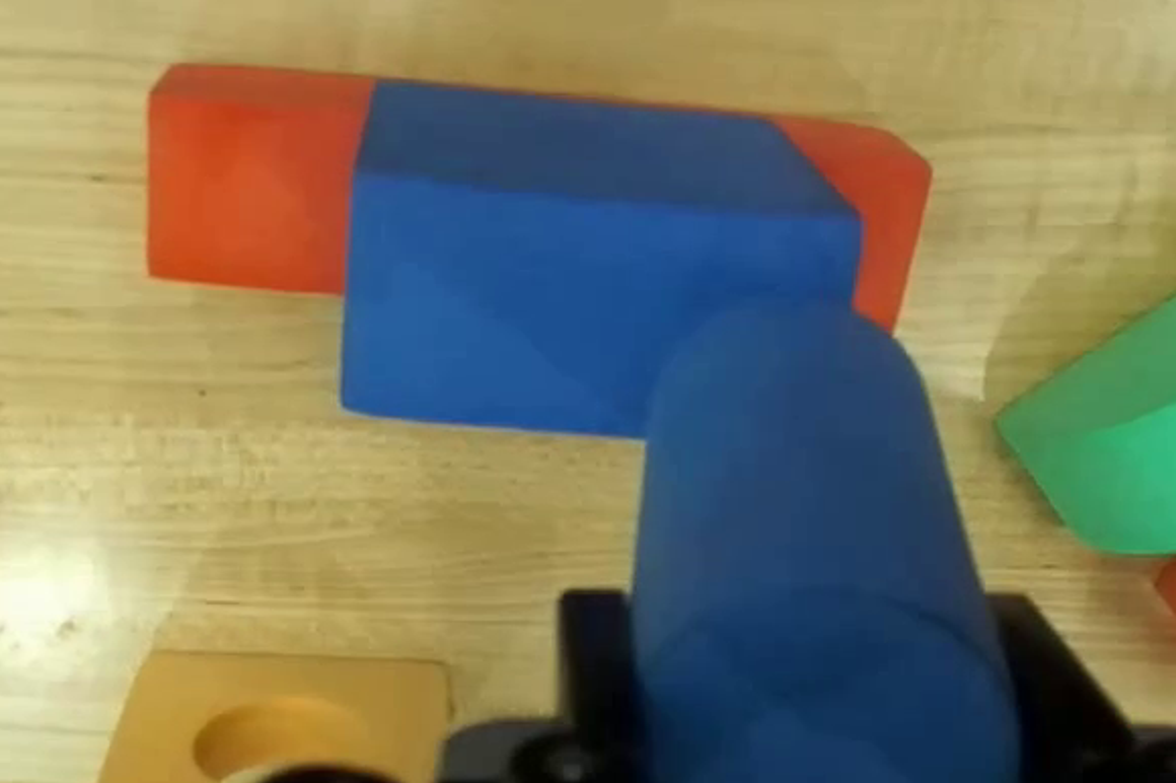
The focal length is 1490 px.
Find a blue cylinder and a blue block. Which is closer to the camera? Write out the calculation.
Blue cylinder: pixel (824, 674), depth ≈ 14.2 cm
Blue block: pixel (572, 222), depth ≈ 20.9 cm
Depths: 14.2 < 20.9
Closer to the camera: blue cylinder
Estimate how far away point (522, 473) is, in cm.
35.0
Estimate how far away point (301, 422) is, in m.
0.343
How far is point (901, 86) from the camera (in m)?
0.313
